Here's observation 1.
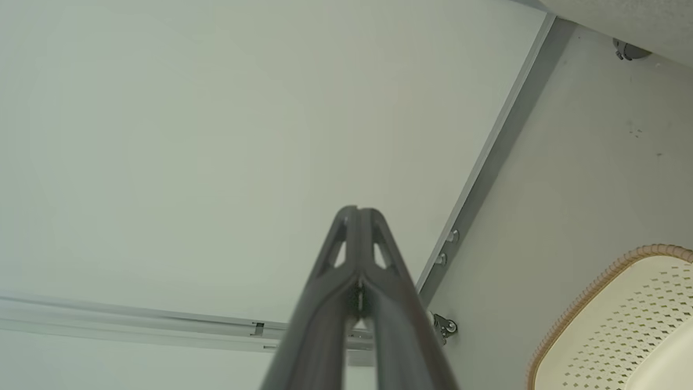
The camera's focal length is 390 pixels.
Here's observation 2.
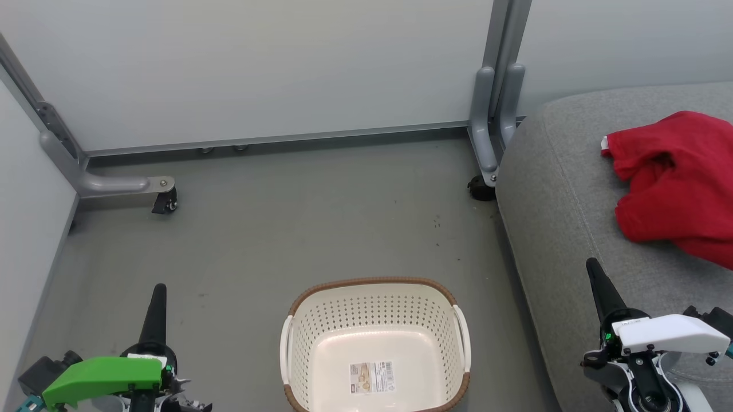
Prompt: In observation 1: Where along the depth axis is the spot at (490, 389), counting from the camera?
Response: 81.0 cm

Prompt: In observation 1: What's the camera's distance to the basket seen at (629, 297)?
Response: 42.1 cm

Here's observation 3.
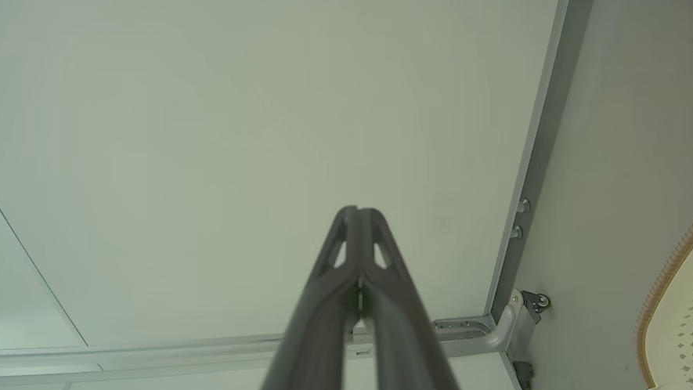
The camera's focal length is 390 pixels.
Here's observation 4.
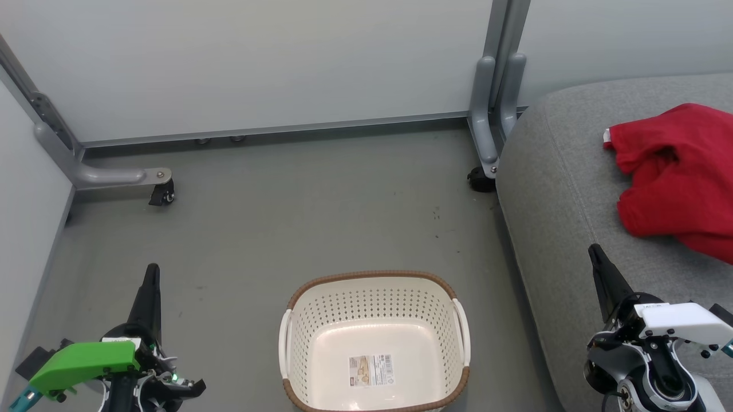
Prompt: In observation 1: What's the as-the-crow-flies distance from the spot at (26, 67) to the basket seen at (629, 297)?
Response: 100.0 cm

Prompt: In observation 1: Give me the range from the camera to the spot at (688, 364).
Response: 44.2 cm

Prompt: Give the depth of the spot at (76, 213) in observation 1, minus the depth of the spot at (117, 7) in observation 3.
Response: 22.4 cm

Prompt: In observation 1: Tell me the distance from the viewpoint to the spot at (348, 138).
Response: 81.2 cm

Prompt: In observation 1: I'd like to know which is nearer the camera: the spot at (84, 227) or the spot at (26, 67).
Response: the spot at (26, 67)

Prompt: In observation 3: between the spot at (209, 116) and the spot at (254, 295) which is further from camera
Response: the spot at (254, 295)

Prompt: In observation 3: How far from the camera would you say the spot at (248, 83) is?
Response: 72.4 cm

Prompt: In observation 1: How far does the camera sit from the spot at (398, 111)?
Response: 78.5 cm

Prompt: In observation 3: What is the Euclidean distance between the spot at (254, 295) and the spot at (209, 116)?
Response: 50.7 cm

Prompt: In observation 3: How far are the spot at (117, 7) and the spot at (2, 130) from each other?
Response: 36.1 cm

